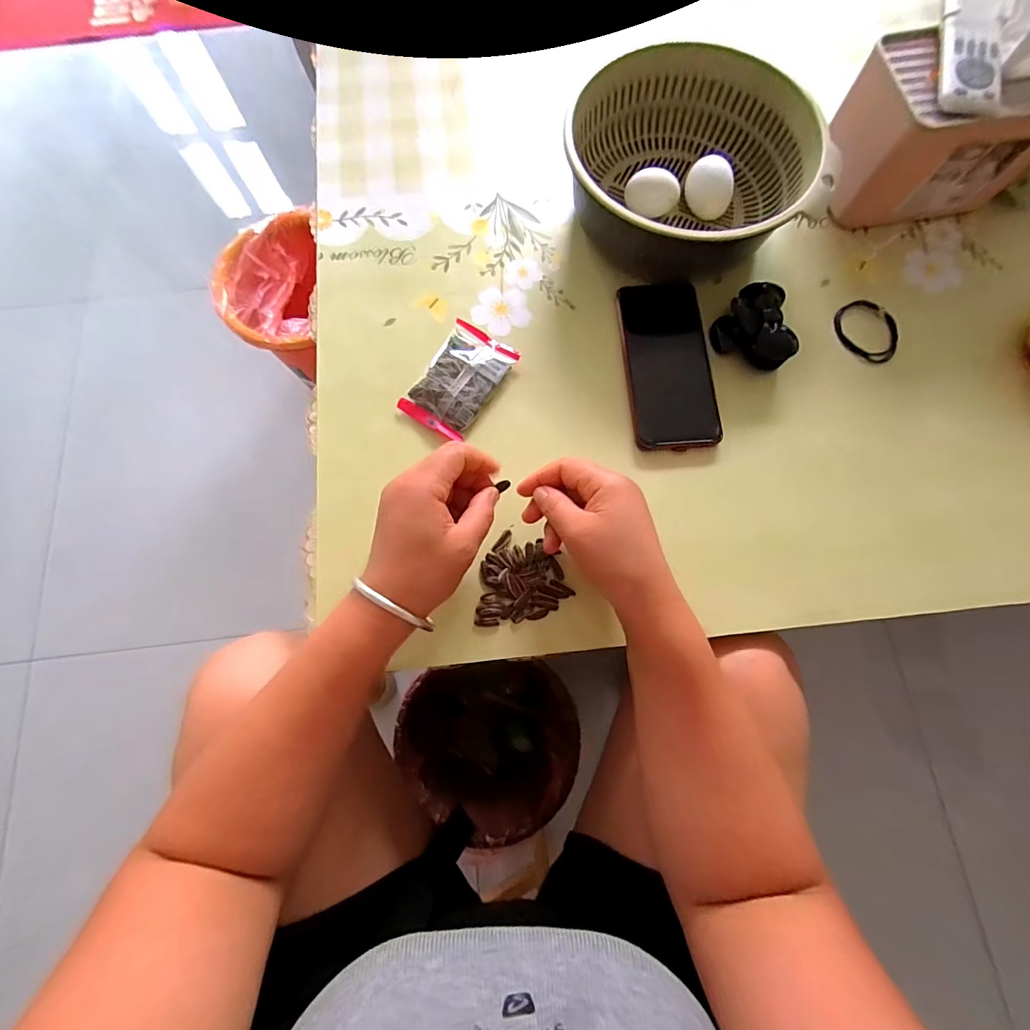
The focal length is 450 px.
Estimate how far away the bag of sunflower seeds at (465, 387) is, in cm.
40.5
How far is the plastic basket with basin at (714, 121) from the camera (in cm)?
42.8
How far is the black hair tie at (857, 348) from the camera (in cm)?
42.4
